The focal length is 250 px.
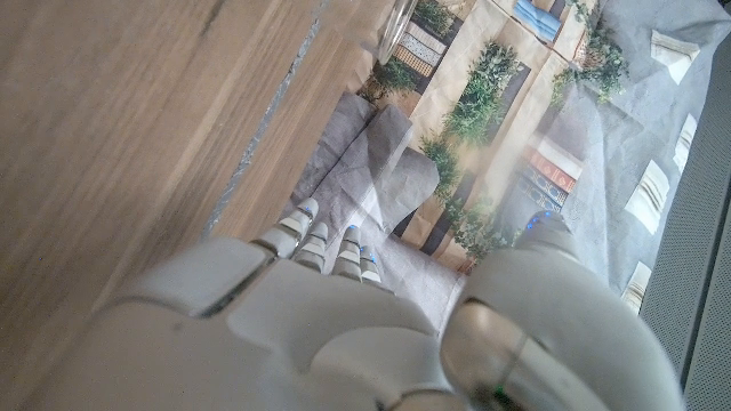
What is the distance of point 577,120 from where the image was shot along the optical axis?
0.58 meters

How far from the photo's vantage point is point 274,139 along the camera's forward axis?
0.30m

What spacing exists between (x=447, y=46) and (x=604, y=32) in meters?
0.42

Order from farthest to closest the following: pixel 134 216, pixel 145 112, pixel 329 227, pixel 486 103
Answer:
pixel 486 103 → pixel 329 227 → pixel 134 216 → pixel 145 112

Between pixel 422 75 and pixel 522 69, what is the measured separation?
0.783ft

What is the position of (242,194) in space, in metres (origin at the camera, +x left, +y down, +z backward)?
(0.144, -0.021, -0.287)

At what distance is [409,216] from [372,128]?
19.0 cm

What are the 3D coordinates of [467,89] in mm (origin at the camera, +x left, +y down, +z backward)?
(-214, -253, -558)

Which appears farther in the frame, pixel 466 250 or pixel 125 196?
pixel 466 250

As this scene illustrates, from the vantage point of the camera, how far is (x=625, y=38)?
2.068 feet

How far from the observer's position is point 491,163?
0.55 meters

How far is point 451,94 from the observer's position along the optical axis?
55.3cm

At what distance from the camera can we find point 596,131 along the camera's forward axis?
58.1 cm

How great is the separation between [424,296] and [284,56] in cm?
44.2

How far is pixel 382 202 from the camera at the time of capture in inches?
20.70

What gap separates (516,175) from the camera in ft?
1.81

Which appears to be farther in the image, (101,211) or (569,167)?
(569,167)

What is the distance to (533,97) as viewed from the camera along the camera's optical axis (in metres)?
0.57

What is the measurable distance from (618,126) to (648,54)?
0.687 feet

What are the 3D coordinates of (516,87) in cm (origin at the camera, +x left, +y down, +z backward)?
(-33.1, -26.5, -57.3)

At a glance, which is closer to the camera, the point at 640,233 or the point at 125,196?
the point at 125,196

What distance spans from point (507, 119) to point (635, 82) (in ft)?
1.11

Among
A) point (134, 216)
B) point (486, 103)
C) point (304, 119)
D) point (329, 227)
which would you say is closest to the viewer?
point (134, 216)
